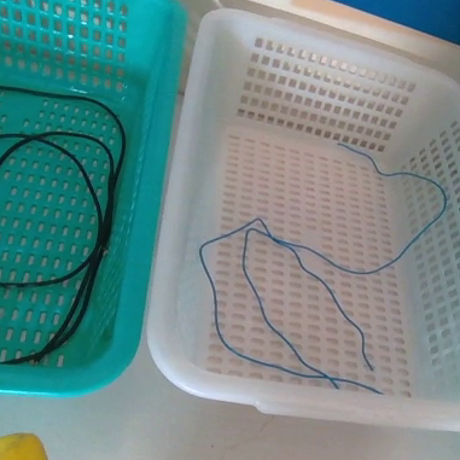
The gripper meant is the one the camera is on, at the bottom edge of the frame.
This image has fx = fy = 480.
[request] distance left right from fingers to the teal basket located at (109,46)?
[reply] 154 mm to the left
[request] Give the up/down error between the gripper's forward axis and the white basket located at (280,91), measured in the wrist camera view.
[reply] 38 mm up
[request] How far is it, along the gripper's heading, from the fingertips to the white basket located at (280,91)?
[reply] 430 mm
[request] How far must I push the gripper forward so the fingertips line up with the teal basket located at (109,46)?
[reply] 397 mm
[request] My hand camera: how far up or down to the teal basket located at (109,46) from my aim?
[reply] 78 mm up
